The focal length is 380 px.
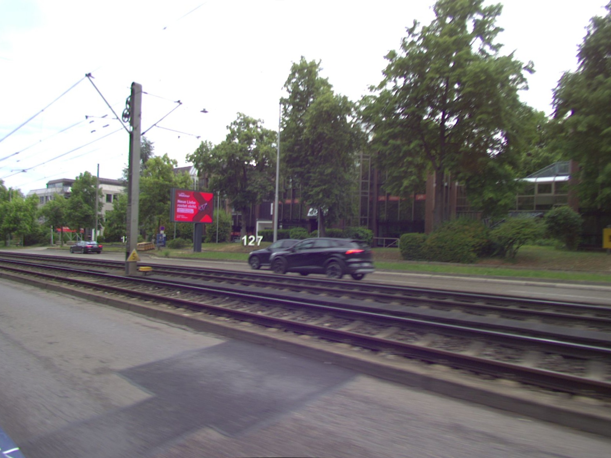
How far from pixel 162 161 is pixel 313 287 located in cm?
3297

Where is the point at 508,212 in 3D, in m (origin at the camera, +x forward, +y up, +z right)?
(22.40, 0.94, 11.46)

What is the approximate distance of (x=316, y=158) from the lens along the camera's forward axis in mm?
28000

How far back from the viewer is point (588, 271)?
18.0 meters

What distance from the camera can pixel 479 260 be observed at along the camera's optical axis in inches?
852

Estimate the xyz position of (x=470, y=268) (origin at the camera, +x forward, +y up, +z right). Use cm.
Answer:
(1869, -183, 782)

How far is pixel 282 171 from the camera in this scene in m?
31.1

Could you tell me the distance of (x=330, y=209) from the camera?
2800cm

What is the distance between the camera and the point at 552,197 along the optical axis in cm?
3209

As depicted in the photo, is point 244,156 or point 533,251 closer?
point 533,251

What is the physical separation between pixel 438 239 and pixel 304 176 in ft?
33.6

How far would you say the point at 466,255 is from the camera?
21414mm

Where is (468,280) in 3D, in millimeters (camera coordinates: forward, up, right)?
(16339, -2099, 6756)

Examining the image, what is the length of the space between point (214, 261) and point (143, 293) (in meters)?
17.0

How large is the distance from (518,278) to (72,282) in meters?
17.2

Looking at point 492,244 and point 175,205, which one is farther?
point 175,205

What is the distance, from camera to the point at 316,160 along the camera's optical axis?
2734 centimetres

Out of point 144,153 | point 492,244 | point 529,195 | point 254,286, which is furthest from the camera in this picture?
point 144,153

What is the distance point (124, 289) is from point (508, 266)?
18.1 metres

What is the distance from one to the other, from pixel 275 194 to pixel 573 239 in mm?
21068

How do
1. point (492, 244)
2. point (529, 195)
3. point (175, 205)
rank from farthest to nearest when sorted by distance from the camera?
point (529, 195) > point (175, 205) > point (492, 244)

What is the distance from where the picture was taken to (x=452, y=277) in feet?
56.4

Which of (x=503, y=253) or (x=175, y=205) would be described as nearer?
(x=503, y=253)
